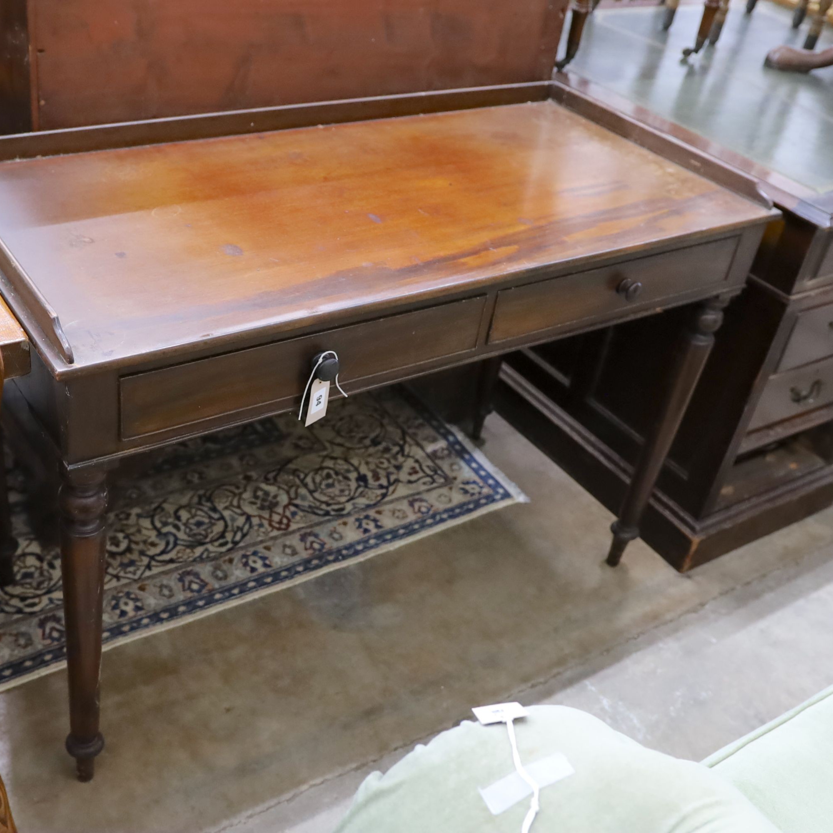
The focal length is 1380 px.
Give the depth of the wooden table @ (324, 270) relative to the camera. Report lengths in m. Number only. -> 1.92
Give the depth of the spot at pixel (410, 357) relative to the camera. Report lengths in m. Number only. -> 2.00
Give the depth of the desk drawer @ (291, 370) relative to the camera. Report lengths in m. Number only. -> 1.89
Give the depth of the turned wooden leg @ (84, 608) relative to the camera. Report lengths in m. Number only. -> 1.96
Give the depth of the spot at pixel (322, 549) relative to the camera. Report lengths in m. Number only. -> 2.74
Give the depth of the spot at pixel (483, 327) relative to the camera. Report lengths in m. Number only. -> 2.05
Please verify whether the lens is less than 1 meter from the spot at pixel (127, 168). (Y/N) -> N.
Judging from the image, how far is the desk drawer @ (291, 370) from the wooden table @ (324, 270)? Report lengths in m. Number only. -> 0.15
